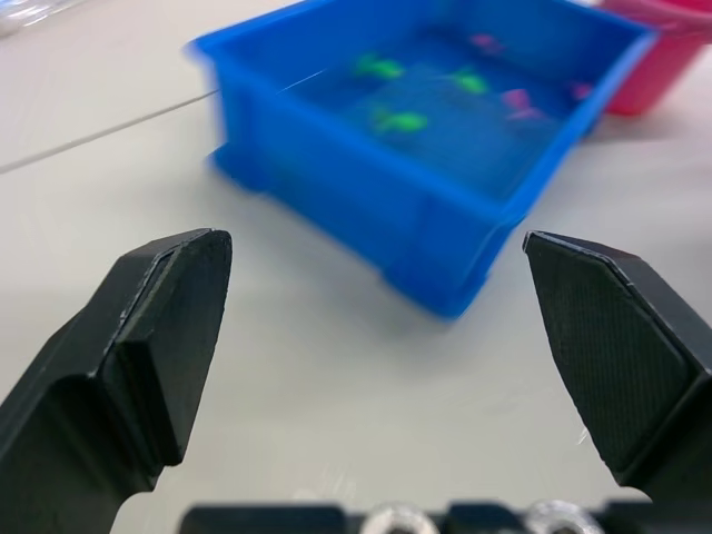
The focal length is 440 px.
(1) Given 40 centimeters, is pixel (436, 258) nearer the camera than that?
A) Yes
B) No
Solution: A)
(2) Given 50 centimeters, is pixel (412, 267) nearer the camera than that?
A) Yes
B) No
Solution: A)
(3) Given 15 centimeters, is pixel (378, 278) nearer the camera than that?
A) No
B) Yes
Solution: A)
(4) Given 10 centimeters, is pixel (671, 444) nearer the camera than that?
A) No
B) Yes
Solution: B)
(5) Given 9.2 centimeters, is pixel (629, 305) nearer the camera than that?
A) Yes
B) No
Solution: A)
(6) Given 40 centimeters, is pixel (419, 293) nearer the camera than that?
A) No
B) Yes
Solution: B)
